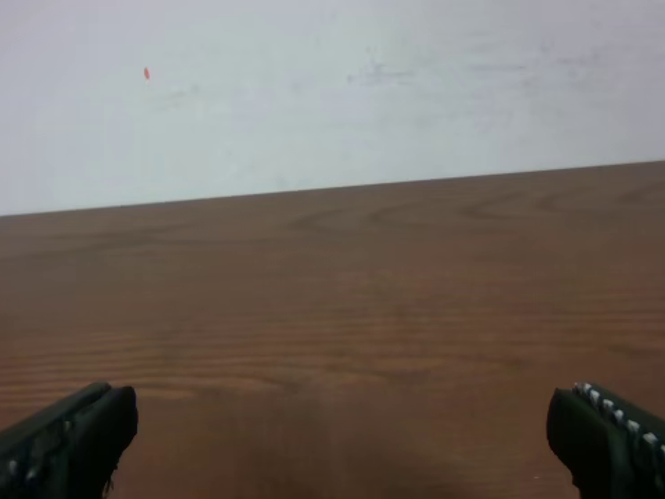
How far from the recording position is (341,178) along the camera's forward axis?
61.5 centimetres

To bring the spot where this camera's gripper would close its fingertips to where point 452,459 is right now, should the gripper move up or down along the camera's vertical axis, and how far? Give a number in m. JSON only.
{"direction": "down", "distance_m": 0.090}

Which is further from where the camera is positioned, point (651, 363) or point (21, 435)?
point (651, 363)

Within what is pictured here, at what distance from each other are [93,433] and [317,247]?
0.401m

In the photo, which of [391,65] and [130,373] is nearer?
[130,373]

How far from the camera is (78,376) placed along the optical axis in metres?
0.347

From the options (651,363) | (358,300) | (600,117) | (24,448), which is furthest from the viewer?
(600,117)

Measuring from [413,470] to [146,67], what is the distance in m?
0.517

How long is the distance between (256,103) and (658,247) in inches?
18.53

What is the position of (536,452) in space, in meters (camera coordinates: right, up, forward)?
(0.120, -0.120, 0.260)

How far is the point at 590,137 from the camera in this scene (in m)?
0.599

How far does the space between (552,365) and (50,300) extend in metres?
0.448

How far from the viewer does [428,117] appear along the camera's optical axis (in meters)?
0.577

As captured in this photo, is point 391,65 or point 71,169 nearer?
point 391,65

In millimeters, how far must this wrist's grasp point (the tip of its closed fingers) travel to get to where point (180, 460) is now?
227

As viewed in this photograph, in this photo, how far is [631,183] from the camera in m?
0.557

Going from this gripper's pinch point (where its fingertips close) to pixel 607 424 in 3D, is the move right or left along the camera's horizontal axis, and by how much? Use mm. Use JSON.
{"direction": "right", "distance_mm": 48}

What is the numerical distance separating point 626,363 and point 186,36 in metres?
0.542

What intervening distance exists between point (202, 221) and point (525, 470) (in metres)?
0.439

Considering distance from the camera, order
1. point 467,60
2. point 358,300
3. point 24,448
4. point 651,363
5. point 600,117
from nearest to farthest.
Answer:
1. point 24,448
2. point 651,363
3. point 358,300
4. point 467,60
5. point 600,117

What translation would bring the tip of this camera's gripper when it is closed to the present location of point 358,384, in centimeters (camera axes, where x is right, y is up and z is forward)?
(1.6, -6.2, 22.2)

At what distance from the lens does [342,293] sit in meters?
0.411

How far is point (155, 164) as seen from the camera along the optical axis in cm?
59.7

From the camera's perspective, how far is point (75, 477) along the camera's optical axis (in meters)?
0.082

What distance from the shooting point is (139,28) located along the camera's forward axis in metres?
0.516

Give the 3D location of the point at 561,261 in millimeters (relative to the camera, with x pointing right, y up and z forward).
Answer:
(220, -11, 424)

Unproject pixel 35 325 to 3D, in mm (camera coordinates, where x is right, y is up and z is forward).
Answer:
(-266, -68, 407)
